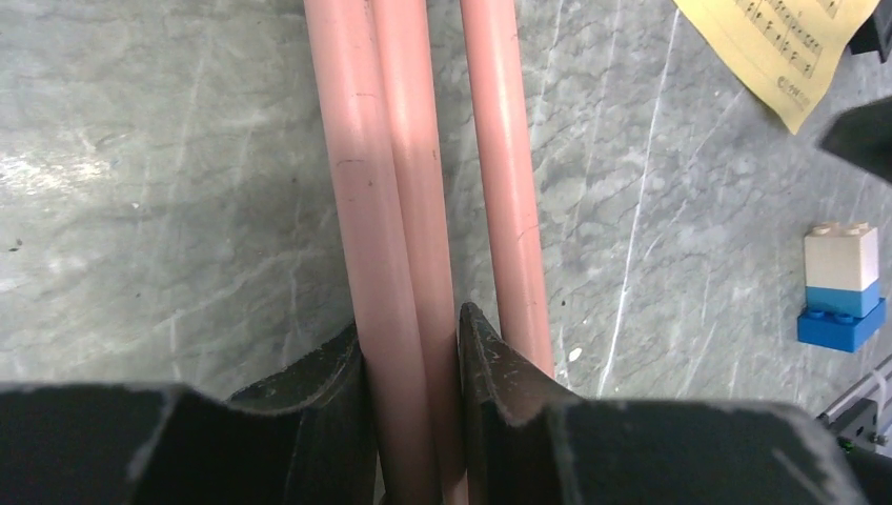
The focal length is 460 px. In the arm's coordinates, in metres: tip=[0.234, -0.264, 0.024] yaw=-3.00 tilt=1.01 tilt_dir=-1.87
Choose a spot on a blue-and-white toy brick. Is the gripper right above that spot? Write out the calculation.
Blue-and-white toy brick: at (843, 285)
Where the gripper would land: (426, 308)
Offset right in the image: about 0.329 m
Offset up in the image: about -0.004 m
Image right, in the arm's axes = (cos(yaw), sin(yaw)) = (cos(-3.00), sin(-3.00)) = (-0.990, -0.141)
Image up, in the arm's axes = (-sin(yaw), cos(yaw)) = (0.141, -0.990)
Move = offset right * image right + offset up * image up = 0.329 * (-0.990, -0.141) + (-0.004) * (0.141, -0.990) = (-0.326, -0.042) m
Goal = tip + move = (0.234, -0.264) + (-0.326, -0.042) = (-0.092, -0.306) m
Distance to move = sqrt((-0.326)^2 + (-0.042)^2) = 0.329 m
Lined up (within 0.02 m)? 0.329 >= 0.02, so no
